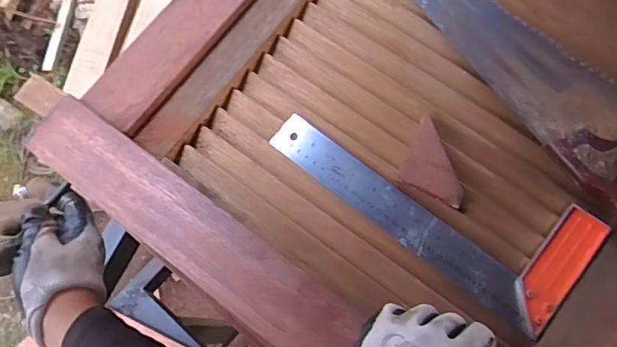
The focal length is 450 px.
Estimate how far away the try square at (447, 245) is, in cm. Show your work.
Endpoints: (290, 115), (562, 301)
Physical size ≈ 30.8 cm
Apparent size = √((562 − 290)² + (301 − 115)²) = 330 px
Distance = focal length × physical size ÷ apparent size = 450 × 30.8 ÷ 330 = 42.0 cm
